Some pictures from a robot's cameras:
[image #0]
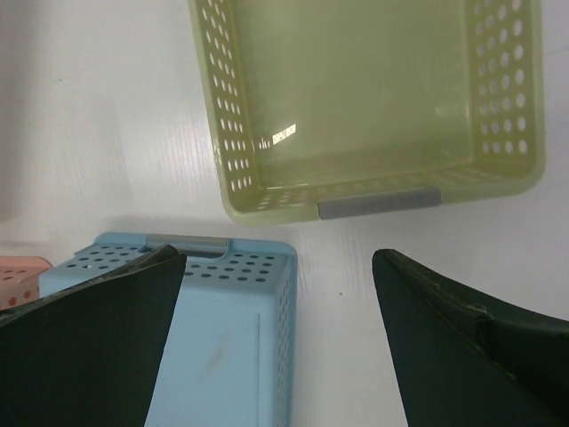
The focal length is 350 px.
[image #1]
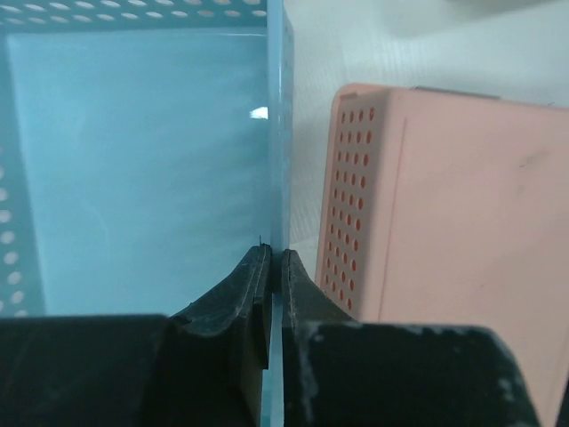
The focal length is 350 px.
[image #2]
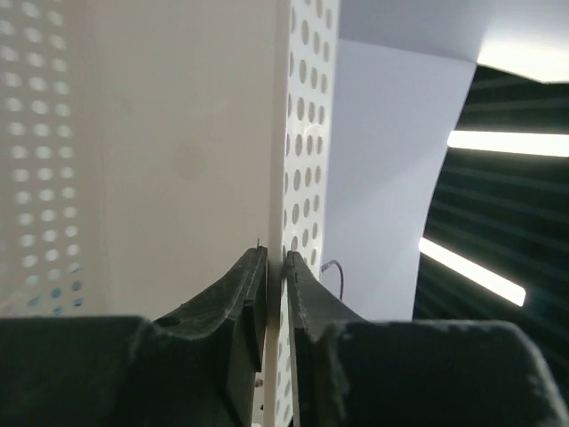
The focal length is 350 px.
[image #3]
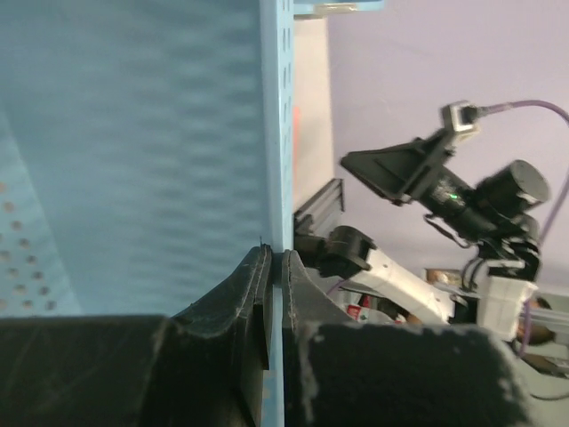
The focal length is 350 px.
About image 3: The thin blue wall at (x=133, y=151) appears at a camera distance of 0.19 m.
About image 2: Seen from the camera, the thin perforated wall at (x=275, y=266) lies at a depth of 0.13 m.
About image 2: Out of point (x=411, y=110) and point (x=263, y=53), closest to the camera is point (x=263, y=53).
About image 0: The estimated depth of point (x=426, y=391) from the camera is 0.10 m.
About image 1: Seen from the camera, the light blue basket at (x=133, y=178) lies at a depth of 0.24 m.
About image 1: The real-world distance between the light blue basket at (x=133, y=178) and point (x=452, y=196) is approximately 0.21 m.
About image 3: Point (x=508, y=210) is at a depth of 0.40 m.
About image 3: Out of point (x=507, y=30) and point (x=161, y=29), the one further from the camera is point (x=507, y=30).
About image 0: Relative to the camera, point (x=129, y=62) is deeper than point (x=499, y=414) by 0.25 m.
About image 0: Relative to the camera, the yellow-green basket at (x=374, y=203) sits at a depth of 0.24 m.
